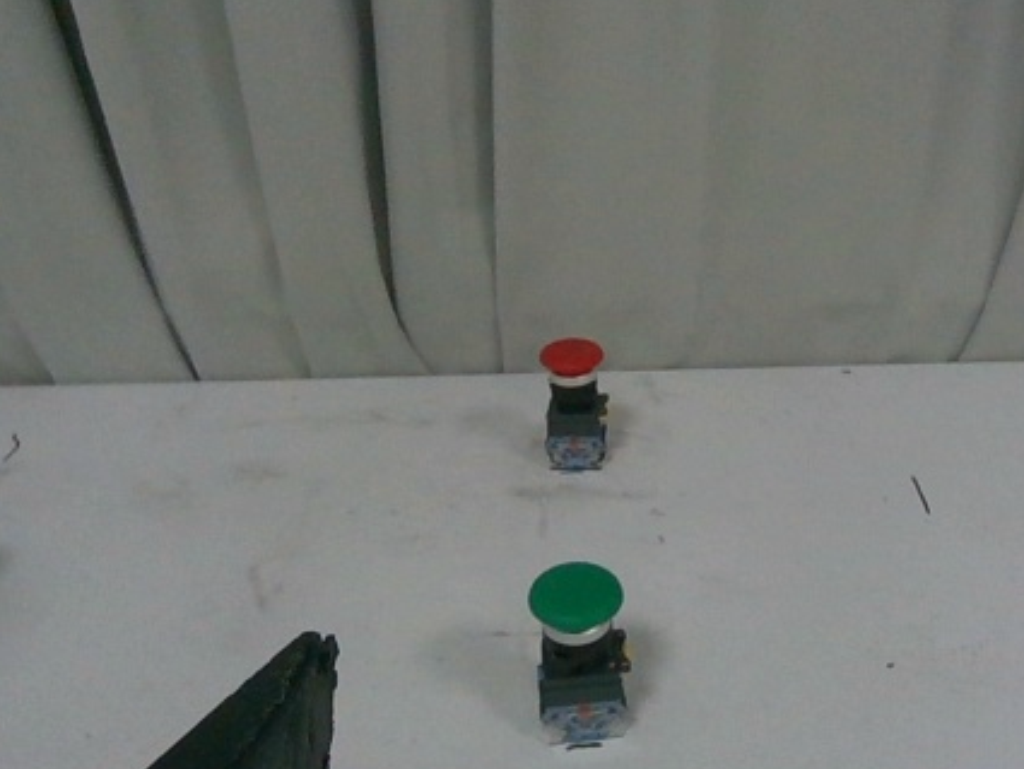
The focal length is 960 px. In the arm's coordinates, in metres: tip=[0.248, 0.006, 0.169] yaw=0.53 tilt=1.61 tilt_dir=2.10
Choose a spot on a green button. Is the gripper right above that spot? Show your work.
Green button: at (579, 654)
Going straight down, the gripper lands: below the picture
Error right in the picture ≈ -0.027 m
Error up in the picture ≈ 0.217 m
Picture right, in the arm's axes = (cos(yaw), sin(yaw)) = (cos(0.53), sin(0.53)) = (0.863, 0.506)
Picture up, in the arm's axes = (-sin(yaw), cos(yaw)) = (-0.506, 0.863)
Move = error right * picture right + error up * picture up = -0.027 * (0.863, 0.506) + 0.217 * (-0.506, 0.863) = (-0.133, 0.174) m
Goal = tip + move = (0.248, 0.006) + (-0.133, 0.174) = (0.115, 0.180) m
Length of the move = sqrt((-0.133)^2 + 0.174^2) = 0.219 m
Lined up (within 0.02 m)? 0.219 >= 0.02, so no
